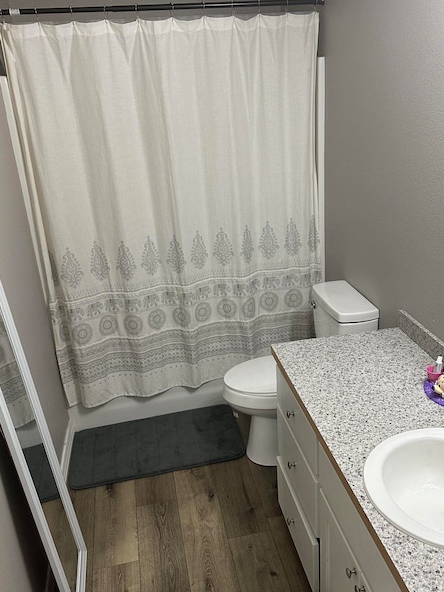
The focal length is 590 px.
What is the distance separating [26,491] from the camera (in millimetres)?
1842

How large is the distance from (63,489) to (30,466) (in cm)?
38

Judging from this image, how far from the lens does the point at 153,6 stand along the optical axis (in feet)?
8.34

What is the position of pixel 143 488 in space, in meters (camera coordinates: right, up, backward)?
(-0.37, -0.91, -2.79)

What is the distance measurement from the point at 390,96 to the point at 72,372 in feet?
6.61

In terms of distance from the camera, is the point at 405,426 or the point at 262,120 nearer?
the point at 405,426

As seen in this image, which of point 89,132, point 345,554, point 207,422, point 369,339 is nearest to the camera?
point 345,554

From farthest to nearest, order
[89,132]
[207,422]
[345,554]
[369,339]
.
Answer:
[207,422] > [89,132] > [369,339] > [345,554]

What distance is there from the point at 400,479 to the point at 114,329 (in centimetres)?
180

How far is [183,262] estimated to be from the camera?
2.96 m

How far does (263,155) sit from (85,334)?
1.25m

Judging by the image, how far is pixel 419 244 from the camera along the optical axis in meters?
2.06

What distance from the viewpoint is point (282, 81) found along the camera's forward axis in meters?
2.77

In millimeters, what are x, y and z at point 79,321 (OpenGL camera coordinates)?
(-695, -125, -2928)

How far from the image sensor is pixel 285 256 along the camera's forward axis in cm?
307

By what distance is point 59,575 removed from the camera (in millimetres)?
1962

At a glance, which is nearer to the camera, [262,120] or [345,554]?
[345,554]

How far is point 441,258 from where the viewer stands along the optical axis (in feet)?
6.33

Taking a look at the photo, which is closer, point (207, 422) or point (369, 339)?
point (369, 339)

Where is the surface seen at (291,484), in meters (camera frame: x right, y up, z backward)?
(0.27, -0.72, -2.24)

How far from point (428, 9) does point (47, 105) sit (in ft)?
5.33

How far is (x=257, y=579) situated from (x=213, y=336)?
1286 millimetres

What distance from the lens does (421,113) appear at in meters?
1.94
